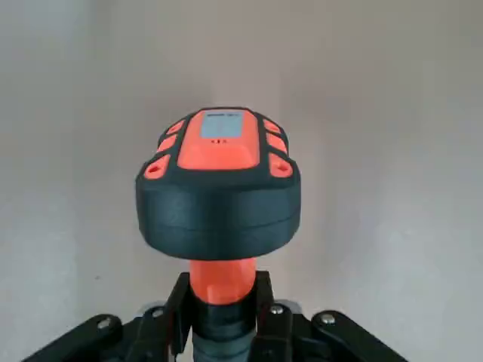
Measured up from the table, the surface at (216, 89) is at 0.0 centimetres.
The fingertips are 11.5 centimetres off the table.
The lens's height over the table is 26.6 centimetres.
